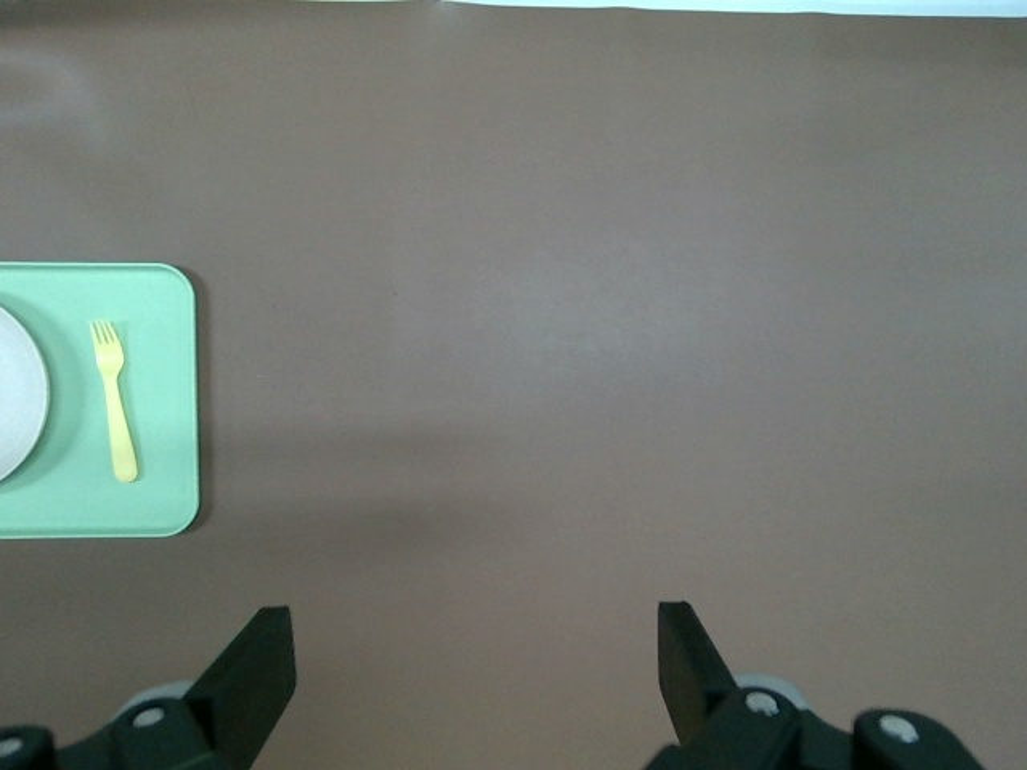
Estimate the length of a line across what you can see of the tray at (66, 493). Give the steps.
Actual span: about 26.5 cm
Edges: (99, 263), (99, 536)
Apparent span = 536 - 263 = 273 px
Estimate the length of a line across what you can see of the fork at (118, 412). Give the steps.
Actual span: about 15.7 cm
Edges: (103, 321), (130, 481)
Apparent span = sqrt((130 - 103)^2 + (481 - 321)^2) = 162 px
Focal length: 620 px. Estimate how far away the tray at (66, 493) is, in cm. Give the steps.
Distance = focal length * actual span / apparent span = 620 * 26.5 / 273 = 60.2 cm
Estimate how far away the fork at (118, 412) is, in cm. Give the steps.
Distance = focal length * actual span / apparent span = 620 * 15.7 / 162 = 60.1 cm
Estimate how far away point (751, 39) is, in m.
0.607
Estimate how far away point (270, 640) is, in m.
0.135
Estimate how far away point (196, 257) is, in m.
0.597
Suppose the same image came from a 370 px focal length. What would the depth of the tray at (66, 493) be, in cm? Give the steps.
Distance = focal length * actual span / apparent span = 370 * 26.5 / 273 = 35.9 cm
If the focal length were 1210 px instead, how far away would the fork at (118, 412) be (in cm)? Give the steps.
Distance = focal length * actual span / apparent span = 1210 * 15.7 / 162 = 117.3 cm
